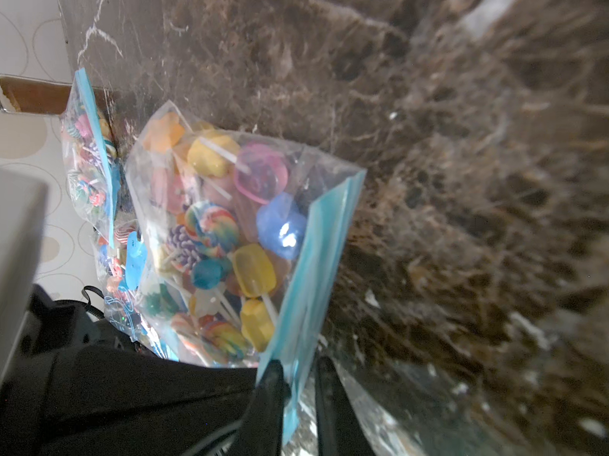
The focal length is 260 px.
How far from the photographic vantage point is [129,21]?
0.184 m

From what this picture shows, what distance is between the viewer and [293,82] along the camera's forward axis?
0.091 m

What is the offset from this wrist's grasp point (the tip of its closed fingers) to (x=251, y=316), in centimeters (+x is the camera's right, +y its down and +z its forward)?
(-2.2, -1.4, 1.8)

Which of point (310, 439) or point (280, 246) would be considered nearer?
point (280, 246)

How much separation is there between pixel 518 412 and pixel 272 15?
0.132m

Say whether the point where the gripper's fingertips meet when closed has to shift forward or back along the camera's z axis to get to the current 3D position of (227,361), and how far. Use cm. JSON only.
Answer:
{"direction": "forward", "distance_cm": 3.2}

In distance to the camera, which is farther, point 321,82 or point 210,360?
point 210,360

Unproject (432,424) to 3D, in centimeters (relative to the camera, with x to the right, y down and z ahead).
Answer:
(3.9, 5.6, 7.9)

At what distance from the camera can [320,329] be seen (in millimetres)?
103

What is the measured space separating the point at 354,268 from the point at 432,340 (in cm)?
3.0

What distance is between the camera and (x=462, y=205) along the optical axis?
62 mm

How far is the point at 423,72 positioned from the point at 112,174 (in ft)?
1.080

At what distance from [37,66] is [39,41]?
3.6 cm

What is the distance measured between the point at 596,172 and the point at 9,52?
67.0 cm

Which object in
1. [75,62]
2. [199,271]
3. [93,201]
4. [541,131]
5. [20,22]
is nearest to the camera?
[541,131]

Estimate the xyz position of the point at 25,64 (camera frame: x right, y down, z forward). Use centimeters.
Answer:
(-45.8, -25.0, 40.4)

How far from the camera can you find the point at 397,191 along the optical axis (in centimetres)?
7.3

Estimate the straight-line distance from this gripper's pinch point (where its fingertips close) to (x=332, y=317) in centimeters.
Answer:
2.2

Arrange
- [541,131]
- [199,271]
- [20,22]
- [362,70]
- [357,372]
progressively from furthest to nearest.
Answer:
[20,22], [199,271], [357,372], [362,70], [541,131]

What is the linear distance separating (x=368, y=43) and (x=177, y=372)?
118 millimetres

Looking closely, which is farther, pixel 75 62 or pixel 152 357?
pixel 75 62

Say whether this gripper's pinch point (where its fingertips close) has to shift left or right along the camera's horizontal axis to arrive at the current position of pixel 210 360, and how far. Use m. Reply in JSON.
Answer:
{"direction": "left", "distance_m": 0.047}

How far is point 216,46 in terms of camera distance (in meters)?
0.118

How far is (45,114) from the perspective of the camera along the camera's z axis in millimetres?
331

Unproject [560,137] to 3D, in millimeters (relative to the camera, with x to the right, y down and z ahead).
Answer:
(48, -16, 49)

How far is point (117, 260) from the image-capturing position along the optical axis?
27.4cm

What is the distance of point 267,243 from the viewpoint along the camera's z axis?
0.100 metres
